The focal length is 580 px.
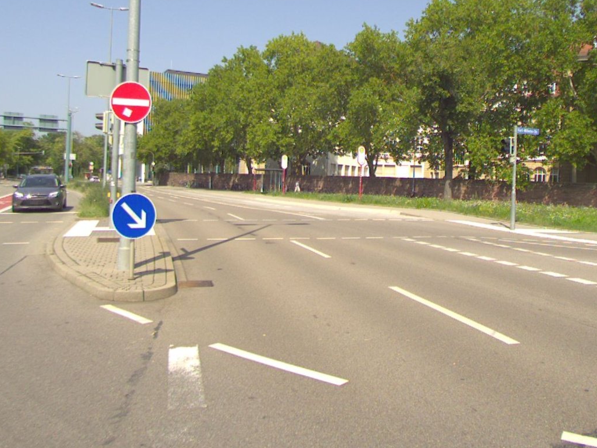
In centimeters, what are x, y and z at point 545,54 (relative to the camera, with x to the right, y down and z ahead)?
(1964, -1288, 4442)

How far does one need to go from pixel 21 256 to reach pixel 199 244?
3.41 meters

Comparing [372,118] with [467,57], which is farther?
[372,118]

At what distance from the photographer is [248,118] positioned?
6413 centimetres

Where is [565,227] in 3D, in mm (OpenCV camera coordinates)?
(9537, 105, 20418)

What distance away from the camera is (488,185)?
168 feet

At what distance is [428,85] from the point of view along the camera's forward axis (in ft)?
105

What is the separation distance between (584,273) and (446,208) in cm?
1825

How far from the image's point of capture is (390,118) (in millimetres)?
50436

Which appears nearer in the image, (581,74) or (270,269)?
(270,269)

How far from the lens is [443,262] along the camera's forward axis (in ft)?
33.8

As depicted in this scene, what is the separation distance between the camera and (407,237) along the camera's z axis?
1483 cm

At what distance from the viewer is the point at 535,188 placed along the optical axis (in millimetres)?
48803

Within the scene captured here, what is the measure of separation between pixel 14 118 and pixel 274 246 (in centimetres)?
5609

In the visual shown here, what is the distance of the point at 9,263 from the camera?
388 inches

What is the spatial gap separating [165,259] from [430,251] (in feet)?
18.3

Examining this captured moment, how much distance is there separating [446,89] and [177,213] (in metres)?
17.8

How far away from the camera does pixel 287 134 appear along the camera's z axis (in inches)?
2489

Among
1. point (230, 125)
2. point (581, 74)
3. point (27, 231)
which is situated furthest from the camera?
point (230, 125)

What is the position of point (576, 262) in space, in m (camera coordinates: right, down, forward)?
(5.16, 0.68, 10.64)

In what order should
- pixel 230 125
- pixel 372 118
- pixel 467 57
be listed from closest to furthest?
pixel 467 57, pixel 372 118, pixel 230 125

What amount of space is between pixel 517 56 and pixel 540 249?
3685 cm

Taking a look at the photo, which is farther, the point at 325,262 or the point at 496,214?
the point at 496,214
